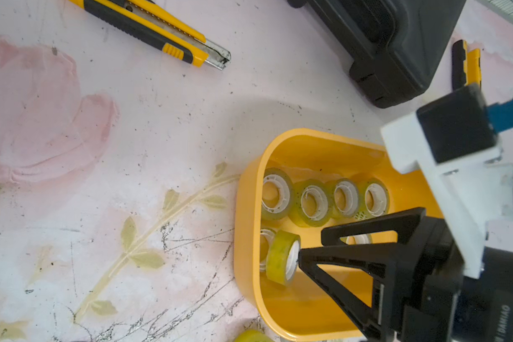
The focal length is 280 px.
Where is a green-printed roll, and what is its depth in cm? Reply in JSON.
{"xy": [307, 215], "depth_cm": 28.7}
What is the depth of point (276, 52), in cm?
31.0
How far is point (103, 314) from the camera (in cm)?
22.7
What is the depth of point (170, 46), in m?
0.25
